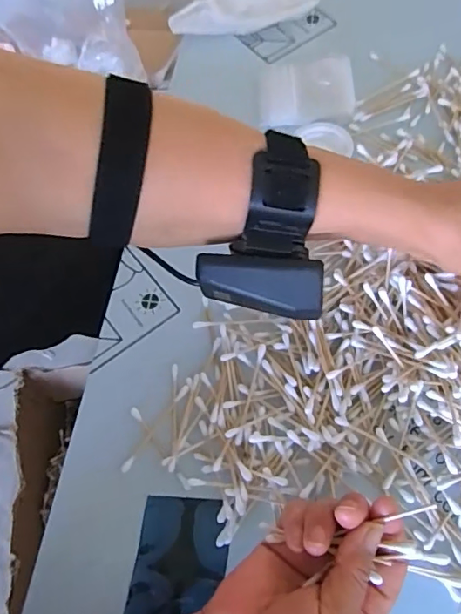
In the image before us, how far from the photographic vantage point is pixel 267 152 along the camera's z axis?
0.862 ft

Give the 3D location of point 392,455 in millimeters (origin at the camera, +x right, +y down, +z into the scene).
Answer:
(109, 99, 314)

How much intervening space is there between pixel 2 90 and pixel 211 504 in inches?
10.18

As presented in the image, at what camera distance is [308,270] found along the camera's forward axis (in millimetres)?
273

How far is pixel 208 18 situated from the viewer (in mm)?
533

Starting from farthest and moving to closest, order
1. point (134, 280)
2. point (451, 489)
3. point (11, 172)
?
point (134, 280), point (451, 489), point (11, 172)

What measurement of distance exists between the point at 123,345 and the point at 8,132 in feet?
0.669

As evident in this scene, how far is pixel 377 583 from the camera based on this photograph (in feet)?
0.808

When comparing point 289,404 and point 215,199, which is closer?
point 215,199

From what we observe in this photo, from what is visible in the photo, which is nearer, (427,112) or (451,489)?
(451,489)

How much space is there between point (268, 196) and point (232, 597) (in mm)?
209

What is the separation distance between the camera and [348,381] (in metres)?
0.346

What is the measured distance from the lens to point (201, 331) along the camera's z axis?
391mm

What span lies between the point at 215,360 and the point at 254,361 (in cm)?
3.3

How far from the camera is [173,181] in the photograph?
254 mm

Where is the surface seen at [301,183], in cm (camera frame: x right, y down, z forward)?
(3.8, -6.2, 25.8)

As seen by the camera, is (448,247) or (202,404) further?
(202,404)

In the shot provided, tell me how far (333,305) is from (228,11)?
1.099 feet

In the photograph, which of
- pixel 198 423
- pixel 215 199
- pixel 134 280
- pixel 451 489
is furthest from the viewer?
pixel 134 280

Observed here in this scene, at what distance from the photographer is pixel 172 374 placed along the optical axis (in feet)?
1.247

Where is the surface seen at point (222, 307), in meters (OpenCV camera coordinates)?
(-0.003, 0.002, 0.395)

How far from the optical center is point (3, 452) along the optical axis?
873 mm

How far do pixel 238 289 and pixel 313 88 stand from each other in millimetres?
293
